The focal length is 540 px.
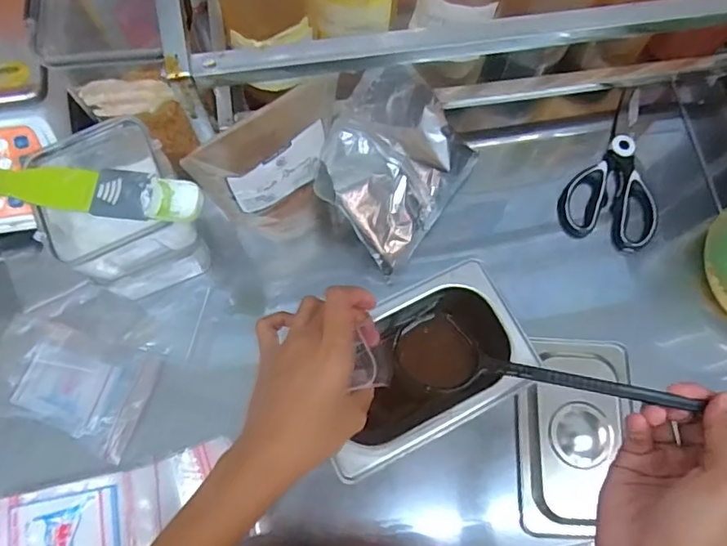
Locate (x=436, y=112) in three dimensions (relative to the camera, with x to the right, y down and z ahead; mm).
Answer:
(72, -158, 531)

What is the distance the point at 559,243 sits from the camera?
790mm

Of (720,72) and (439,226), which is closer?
(720,72)

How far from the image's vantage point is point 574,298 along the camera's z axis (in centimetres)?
77.8

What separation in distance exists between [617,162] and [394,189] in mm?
257

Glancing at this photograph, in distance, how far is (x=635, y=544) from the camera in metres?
0.277

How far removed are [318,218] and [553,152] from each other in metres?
0.397

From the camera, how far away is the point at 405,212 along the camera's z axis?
0.512m

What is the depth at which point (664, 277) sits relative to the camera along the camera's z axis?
0.691 m

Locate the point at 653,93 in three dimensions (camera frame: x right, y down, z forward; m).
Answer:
(0.372, -0.231, 0.693)

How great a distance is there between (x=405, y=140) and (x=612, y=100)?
0.996 ft

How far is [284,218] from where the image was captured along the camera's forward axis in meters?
0.566

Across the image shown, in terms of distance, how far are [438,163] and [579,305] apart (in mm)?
382

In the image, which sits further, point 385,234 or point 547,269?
point 547,269

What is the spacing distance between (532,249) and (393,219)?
0.380m

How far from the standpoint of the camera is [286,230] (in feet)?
1.904

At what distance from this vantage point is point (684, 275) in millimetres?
672

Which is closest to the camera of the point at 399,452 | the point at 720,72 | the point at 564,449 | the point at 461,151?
the point at 399,452

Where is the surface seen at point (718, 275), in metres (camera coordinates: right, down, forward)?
(0.361, 0.002, 0.549)

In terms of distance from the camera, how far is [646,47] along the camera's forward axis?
1.936 feet

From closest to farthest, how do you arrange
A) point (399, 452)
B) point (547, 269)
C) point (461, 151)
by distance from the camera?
point (399, 452) < point (461, 151) < point (547, 269)

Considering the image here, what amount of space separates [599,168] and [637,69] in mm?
143

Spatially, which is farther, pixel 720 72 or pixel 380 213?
pixel 720 72
